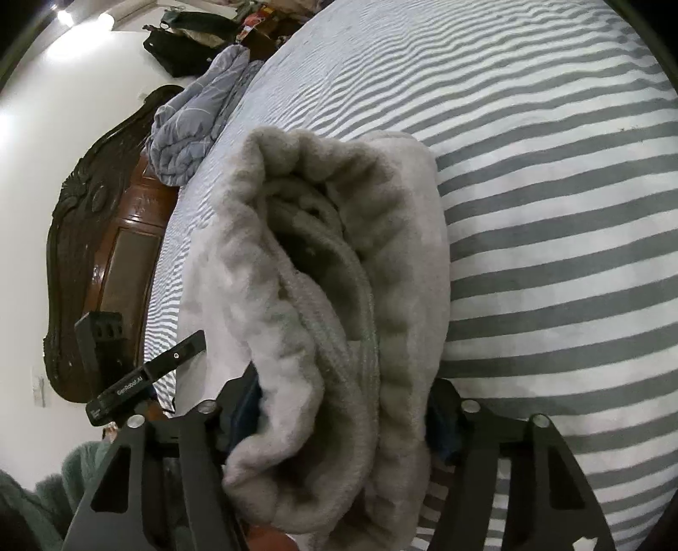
[request] Quick sanity check: the spot at pixel (137, 264) more than 84cm out from the camera?
A) No
B) Yes
[reply] B)
[request] Where along the depth axis is the spot at pixel (557, 265), counting from the camera?
A) 10.0cm
B) 7.0cm
[reply] B)
[request] How far does the spot at pixel (400, 363) lie from the point of view of this shot?
A) 8.8cm
B) 4.2cm
C) 38.3cm
D) 18.3cm
[reply] A)
[request] Distance from camera to the spot at pixel (237, 275): does it exceed 10cm?
A) No
B) Yes
[reply] A)
[request] Give me the depth of the spot at pixel (519, 177).
A) 4.0cm
B) 1.9cm
C) 0.9cm
D) 8.4cm
[reply] D)
[request] The spot at pixel (334, 274) is how far from the camera?
A) 22.2cm
B) 10.7cm
[reply] B)
[request] Depth reading at the spot at pixel (343, 171)?
A) 10.1cm
B) 5.2cm
[reply] A)
